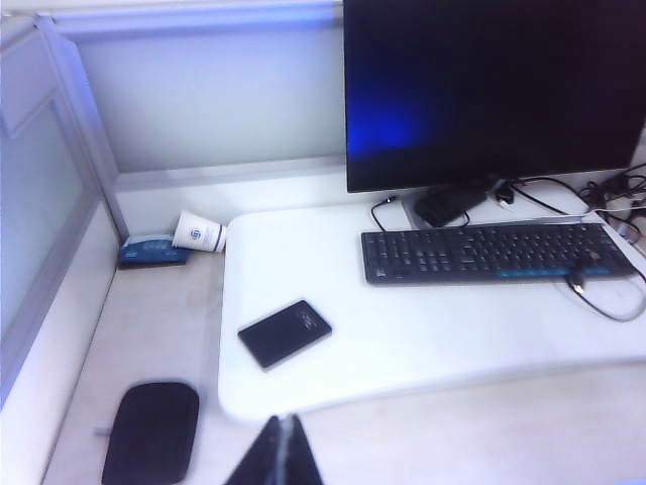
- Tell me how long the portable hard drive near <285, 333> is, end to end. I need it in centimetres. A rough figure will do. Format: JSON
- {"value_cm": 12}
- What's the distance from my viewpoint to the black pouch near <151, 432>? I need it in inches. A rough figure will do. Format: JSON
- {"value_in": 24}
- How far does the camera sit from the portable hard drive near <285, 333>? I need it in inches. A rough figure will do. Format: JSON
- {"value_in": 27}
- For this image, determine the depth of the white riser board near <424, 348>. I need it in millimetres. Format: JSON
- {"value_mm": 662}
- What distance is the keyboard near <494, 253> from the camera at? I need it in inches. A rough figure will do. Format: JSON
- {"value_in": 31}
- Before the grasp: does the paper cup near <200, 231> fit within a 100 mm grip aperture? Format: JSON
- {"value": true}
